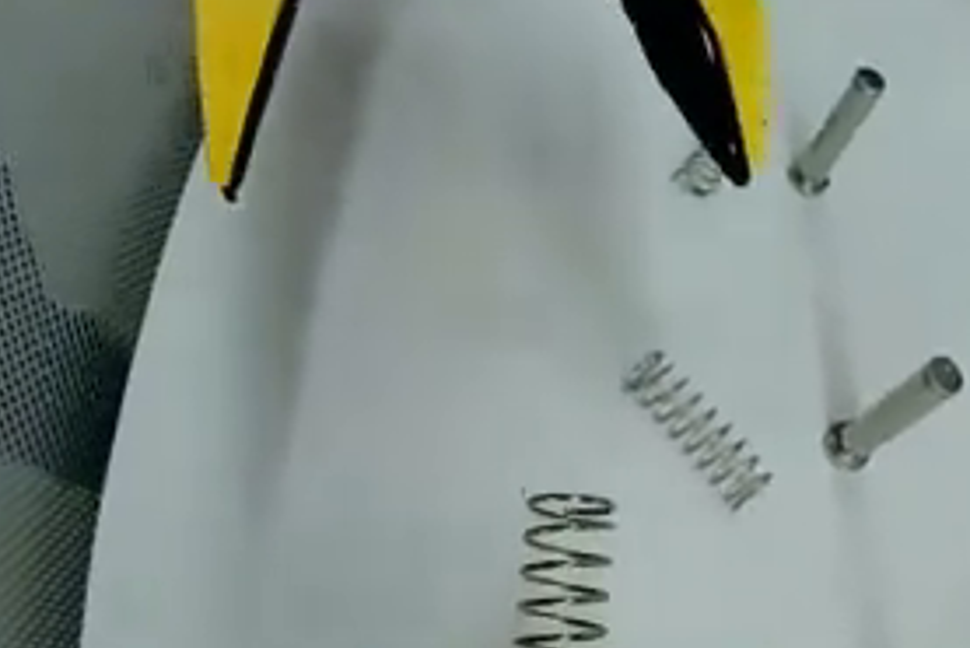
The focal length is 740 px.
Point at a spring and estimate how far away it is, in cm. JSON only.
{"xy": [656, 387], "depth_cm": 23.1}
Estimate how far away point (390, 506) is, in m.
0.202
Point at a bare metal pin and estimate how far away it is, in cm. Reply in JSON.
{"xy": [936, 380], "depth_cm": 17.2}
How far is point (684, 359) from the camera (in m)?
0.237
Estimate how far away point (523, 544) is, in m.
0.202
